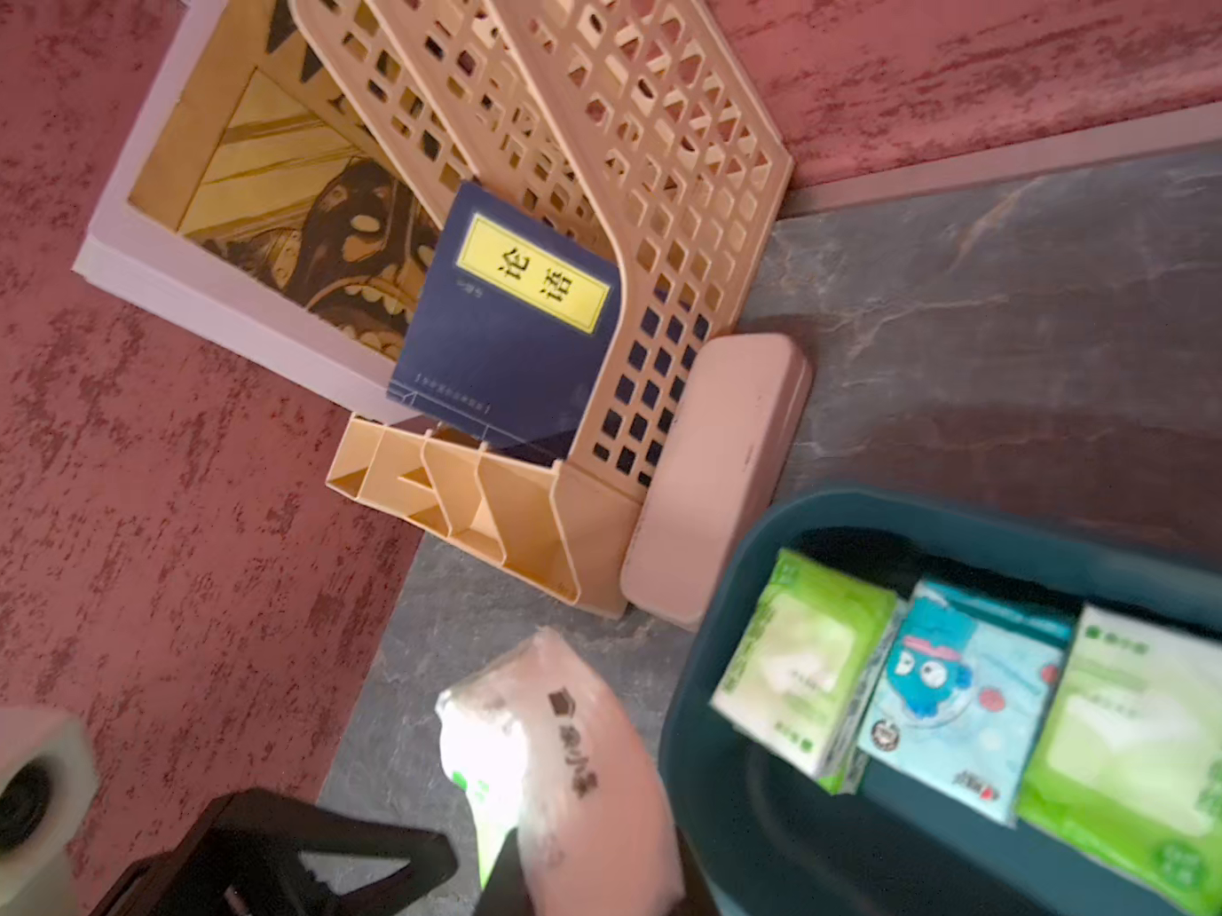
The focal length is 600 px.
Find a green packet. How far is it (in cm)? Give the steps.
Pixel: (1149, 770)
Opposite edges: (1116, 869), (1199, 638)
Apparent size = sqrt((1199 - 1116)^2 + (869 - 638)^2) = 245 px
Actual size ≈ 7.1 cm
Depth = focal length * actual size / apparent size = 600 * 7.1 / 245 = 17.4 cm
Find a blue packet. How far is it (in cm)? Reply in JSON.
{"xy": [966, 682], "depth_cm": 22.3}
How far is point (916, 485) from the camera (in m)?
0.290
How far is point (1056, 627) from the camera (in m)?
0.212
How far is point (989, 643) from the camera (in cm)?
22.2
